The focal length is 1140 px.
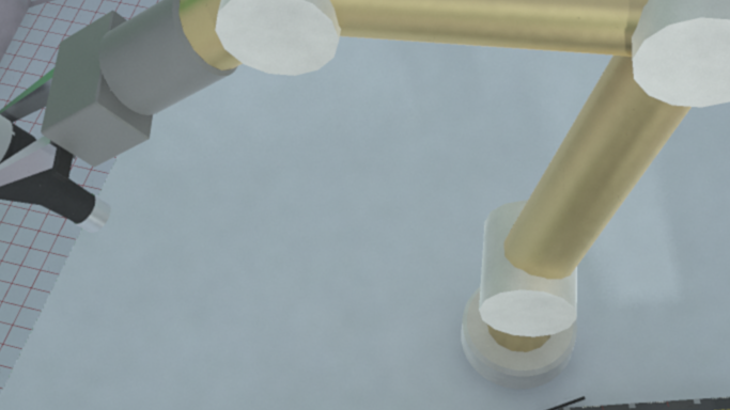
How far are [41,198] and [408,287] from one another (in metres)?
0.367

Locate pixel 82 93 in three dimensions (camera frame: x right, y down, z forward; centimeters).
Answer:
(-20.0, -7.9, 81.1)

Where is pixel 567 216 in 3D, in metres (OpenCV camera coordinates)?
(0.151, 0.008, 0.849)

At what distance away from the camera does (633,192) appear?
1171mm

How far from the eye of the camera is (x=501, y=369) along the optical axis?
3.378 feet

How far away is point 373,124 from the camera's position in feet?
4.036

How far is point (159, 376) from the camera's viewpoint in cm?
107.2

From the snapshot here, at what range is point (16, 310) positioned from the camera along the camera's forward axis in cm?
197.6

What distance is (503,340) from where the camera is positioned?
1.029 metres

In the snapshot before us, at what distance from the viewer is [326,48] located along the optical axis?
2.439 ft

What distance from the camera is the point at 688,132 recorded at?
121.2cm

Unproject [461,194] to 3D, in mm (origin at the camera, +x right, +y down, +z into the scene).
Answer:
(99, -10, 1176)

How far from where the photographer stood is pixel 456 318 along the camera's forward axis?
1097 mm
